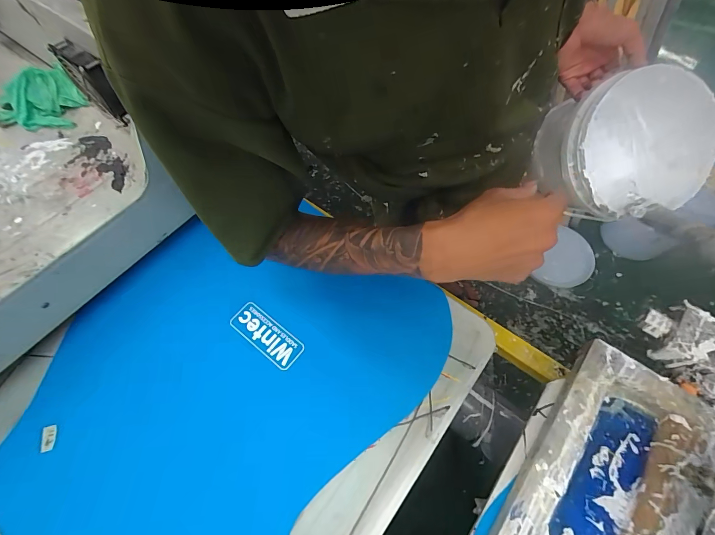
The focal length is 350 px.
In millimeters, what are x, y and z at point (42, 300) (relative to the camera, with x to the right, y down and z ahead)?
(-450, 47, 494)

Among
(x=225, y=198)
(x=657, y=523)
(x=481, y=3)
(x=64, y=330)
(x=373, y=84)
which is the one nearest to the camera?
(x=481, y=3)

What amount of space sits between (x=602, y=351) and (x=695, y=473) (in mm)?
172

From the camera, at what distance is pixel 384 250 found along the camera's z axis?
0.35m

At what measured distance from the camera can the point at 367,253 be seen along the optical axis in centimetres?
36.7

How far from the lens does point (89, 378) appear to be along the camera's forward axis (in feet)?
1.84

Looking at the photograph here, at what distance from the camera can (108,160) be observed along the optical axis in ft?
1.88

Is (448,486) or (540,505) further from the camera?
(448,486)

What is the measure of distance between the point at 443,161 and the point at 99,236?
1.657ft

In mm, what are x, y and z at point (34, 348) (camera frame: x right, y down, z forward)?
(-491, 124, 527)

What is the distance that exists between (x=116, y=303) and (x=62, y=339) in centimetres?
8.9

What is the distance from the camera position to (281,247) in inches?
16.05

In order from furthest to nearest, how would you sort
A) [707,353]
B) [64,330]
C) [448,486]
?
[448,486] > [64,330] > [707,353]

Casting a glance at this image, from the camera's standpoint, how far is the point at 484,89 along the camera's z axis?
31.9cm

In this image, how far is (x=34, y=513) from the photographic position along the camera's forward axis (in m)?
0.45

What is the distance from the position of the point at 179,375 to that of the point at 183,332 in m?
0.09

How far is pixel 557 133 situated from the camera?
591 mm

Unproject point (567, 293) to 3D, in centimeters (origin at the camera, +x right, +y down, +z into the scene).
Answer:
(88.6, 10.9, 146.3)

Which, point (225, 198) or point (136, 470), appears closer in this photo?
point (225, 198)

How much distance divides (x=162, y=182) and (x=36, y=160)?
23.5 centimetres

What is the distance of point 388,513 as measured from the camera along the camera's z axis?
44.1 centimetres

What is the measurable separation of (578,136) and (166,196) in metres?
0.64

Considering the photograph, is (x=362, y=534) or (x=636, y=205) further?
(x=636, y=205)
